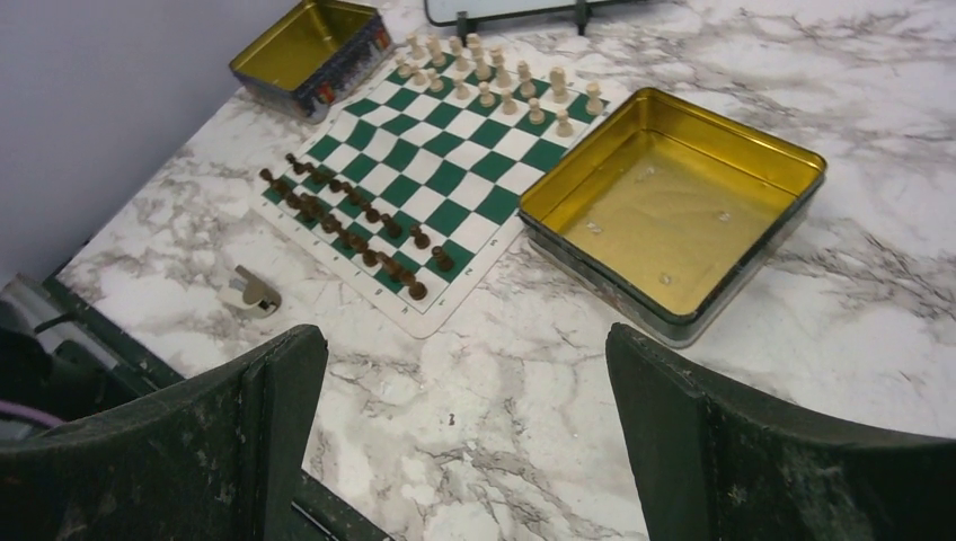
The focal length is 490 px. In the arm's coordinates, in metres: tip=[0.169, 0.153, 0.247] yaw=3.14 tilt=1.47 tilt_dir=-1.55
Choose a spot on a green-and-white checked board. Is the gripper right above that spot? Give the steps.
Green-and-white checked board: pixel (443, 158)
Spot straight below the gripper: (568, 485)
Gap right in the image ≈ -0.099 m
Gap up in the image ≈ 0.337 m
Image right, in the arm's axes = (cos(yaw), sin(yaw)) = (cos(3.14), sin(3.14)) = (-1.000, 0.002)
Image up, in the arm's axes = (-sin(yaw), cos(yaw)) = (-0.002, -1.000)
Move = gap right × image right + gap up × image up = -0.099 × (-1.000, 0.002) + 0.337 × (-0.002, -1.000) = (0.098, -0.337) m
New position = tip + move = (0.169, 0.153) + (0.098, -0.337) = (0.267, -0.184) m
Distance to move = √(0.098² + (-0.337)²) = 0.351 m
Lined up (within 0.02 m)? 0.351 ≥ 0.02, so no
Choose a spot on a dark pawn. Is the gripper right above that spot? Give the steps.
Dark pawn: pixel (443, 259)
Spot straight below the gripper: (568, 485)
Gap right in the image ≈ -0.090 m
Gap up in the image ≈ 0.194 m
Image right, in the arm's axes = (cos(yaw), sin(yaw)) = (cos(3.14), sin(3.14)) = (-1.000, 0.002)
Image up, in the arm's axes = (-sin(yaw), cos(yaw)) = (-0.002, -1.000)
Move = gap right × image right + gap up × image up = -0.090 × (-1.000, 0.002) + 0.194 × (-0.002, -1.000) = (0.090, -0.194) m
New position = tip + move = (0.169, 0.153) + (0.090, -0.194) = (0.259, -0.041) m
Distance to move = √(0.090² + (-0.194)²) = 0.214 m
Lined up (within 0.02 m)? 0.214 ≥ 0.02, so no
